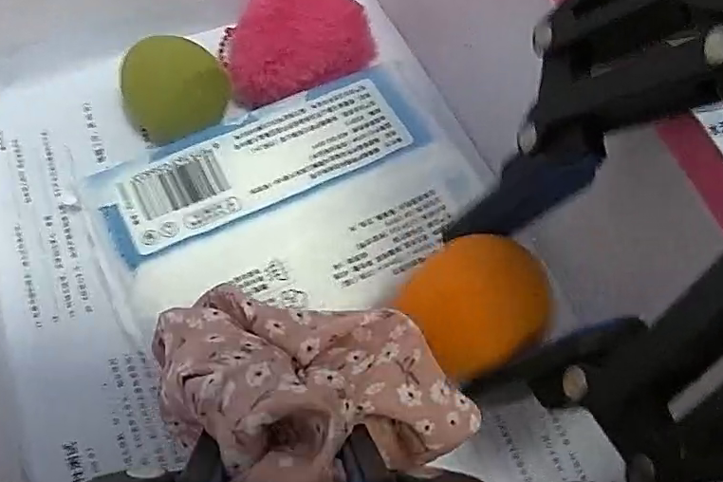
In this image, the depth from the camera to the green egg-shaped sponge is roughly 26.2cm.
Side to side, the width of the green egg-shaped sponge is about 4.1cm.
